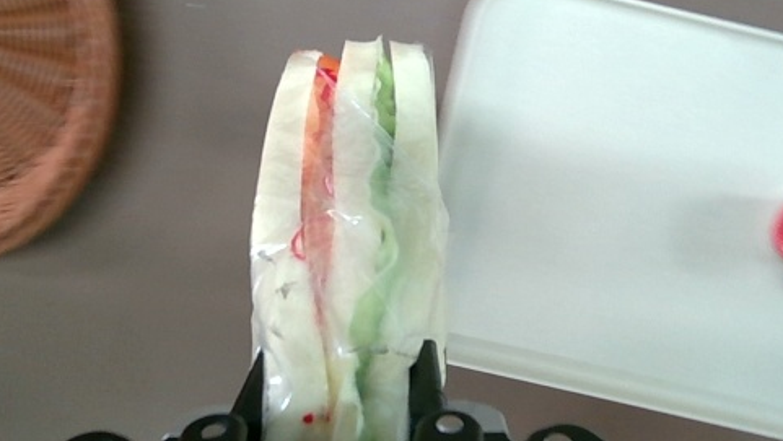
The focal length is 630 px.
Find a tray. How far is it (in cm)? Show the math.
Location: (629, 139)
Edge pixels: (645, 406), (732, 25)
Span in pixels = sqrt((732 - 645)**2 + (406 - 25)**2) = 391 px
Real span ~ 26.8 cm
Distance = focal length * real span / span in pixels = 630 * 26.8 / 391 = 43.2 cm
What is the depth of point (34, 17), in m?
0.397
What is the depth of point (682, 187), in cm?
41.1
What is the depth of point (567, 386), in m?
0.446
